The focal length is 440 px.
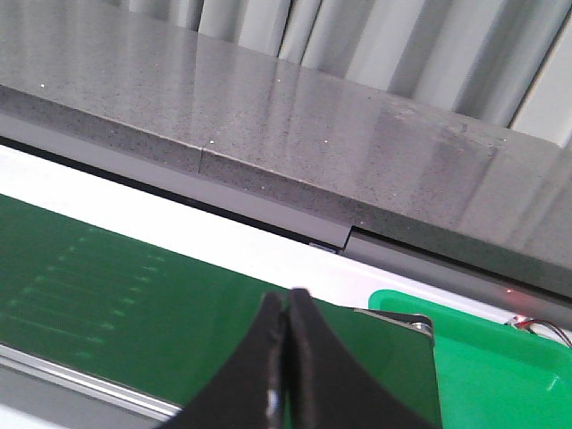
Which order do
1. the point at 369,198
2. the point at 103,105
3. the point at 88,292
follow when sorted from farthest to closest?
the point at 103,105 → the point at 369,198 → the point at 88,292

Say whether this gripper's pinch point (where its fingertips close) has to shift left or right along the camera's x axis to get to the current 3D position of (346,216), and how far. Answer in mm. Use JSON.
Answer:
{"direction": "right", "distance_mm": 74}

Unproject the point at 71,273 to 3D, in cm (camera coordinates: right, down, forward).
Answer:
(-18.8, 5.8, 38.0)

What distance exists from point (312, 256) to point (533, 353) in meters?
0.281

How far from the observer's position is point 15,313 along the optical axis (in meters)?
0.334

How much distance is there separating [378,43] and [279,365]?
104.8cm

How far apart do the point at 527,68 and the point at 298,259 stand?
0.734 meters

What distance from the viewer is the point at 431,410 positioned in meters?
0.350

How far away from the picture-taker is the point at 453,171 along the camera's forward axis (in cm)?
72.1

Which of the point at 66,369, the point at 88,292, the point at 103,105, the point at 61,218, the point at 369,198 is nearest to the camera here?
the point at 66,369

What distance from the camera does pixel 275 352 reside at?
8.3cm

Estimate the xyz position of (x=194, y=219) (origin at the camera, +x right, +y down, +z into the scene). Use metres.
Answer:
(-0.131, 0.020, 0.604)

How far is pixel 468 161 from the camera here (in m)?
0.777

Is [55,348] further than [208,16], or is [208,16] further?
[208,16]

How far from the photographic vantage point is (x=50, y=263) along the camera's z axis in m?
0.383

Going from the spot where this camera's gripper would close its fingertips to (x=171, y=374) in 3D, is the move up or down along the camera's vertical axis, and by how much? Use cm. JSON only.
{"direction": "down", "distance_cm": 9.2}

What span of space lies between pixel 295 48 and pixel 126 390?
90.8 centimetres

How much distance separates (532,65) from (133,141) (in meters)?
0.849

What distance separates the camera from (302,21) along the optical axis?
3.336 feet

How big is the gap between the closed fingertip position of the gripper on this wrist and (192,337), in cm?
26.1

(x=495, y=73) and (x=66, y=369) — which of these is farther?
(x=495, y=73)

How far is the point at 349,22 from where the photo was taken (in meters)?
1.024

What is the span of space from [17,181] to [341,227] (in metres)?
0.438

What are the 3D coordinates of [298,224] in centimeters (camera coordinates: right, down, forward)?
(1.2, 2.7, 60.2)

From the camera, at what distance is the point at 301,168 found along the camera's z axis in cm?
59.7

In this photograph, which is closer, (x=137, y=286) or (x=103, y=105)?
(x=137, y=286)

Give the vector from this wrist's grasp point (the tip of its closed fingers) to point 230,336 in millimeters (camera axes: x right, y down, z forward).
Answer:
(-50, 77, 247)
